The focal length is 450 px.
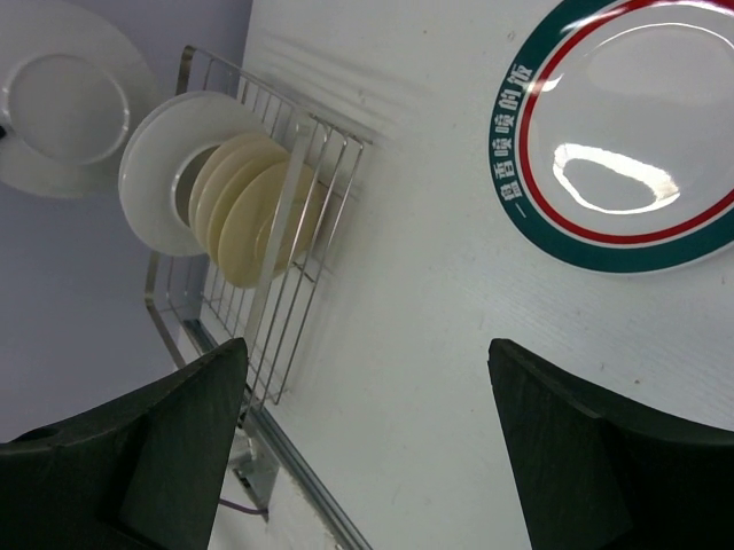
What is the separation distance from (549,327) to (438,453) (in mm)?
173

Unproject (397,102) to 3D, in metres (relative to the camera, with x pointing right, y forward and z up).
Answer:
(0.025, 0.457, 0.179)

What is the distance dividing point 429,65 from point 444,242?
0.553ft

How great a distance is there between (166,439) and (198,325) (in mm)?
826

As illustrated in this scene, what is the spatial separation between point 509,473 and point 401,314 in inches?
6.93

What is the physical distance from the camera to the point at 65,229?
68.0 cm

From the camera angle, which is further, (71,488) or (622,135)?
(622,135)

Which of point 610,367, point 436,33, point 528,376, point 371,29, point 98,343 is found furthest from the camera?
point 98,343

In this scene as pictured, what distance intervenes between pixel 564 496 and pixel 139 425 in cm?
8.4

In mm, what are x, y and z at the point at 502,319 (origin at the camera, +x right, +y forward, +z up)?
(109, 378, -34)

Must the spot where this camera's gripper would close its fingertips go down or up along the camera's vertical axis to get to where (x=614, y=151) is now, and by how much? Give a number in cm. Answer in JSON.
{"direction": "up", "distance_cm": 10.6}

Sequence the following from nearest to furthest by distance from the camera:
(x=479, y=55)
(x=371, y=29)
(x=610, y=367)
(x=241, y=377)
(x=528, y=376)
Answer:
(x=528, y=376) < (x=241, y=377) < (x=610, y=367) < (x=479, y=55) < (x=371, y=29)

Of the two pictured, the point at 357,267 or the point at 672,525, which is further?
the point at 357,267

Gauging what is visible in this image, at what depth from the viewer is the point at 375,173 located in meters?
0.484

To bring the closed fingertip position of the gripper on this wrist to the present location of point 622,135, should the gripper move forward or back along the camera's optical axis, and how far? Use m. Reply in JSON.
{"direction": "forward", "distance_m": 0.142}

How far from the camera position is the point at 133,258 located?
76.5 cm

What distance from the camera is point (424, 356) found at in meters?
0.442

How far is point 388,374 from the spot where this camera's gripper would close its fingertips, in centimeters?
34.2

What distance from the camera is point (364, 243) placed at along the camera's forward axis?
19.74 inches

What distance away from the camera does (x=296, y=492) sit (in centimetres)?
61.0

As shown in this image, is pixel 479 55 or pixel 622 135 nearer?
pixel 622 135

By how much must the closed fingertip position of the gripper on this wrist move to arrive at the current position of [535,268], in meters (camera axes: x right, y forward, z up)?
(0.130, 0.206, 0.031)

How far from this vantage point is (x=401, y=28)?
0.450m

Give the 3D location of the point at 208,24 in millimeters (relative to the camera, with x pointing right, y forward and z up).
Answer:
(-246, 669, 380)

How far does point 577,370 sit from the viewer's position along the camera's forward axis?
0.333 meters

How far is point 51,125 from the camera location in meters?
0.608

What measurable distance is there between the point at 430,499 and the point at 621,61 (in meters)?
0.403
